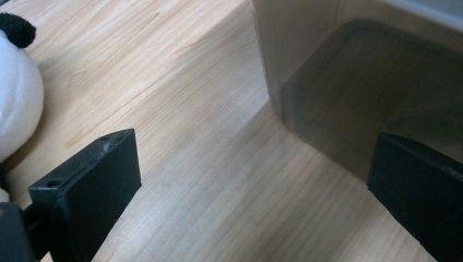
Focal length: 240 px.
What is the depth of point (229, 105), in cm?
17.9
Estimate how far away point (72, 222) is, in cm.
5.6
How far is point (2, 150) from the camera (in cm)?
16.2
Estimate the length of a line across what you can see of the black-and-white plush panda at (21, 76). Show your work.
True size: about 9.2 cm
Endpoints: (21, 19), (21, 145)
Size in the image = 145 - 19 = 126 px
